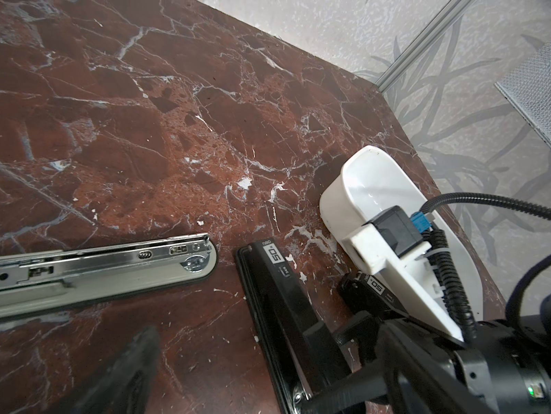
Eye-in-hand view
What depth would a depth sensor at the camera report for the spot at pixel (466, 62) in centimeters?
Estimated at 62.2 centimetres.
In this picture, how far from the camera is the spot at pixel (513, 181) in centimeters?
55.8 centimetres from the camera.
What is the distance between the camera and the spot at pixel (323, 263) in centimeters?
29.2 centimetres from the camera.
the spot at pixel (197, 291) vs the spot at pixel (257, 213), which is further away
The spot at pixel (257, 213), by depth.
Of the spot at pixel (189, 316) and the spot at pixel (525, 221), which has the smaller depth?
The spot at pixel (189, 316) is closest.
